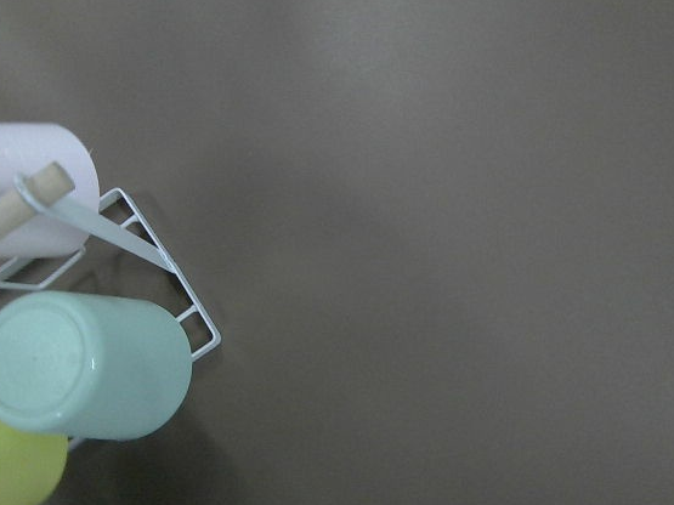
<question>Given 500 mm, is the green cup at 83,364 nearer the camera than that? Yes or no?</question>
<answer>Yes</answer>
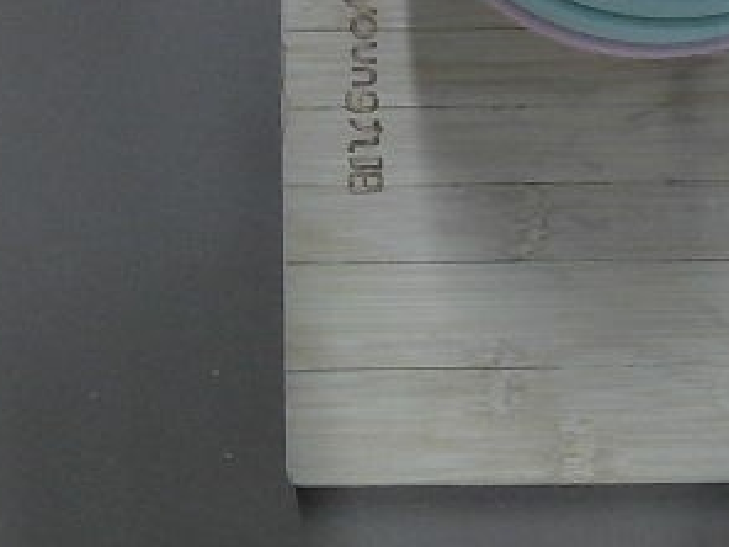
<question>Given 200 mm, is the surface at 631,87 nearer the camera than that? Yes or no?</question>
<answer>No</answer>
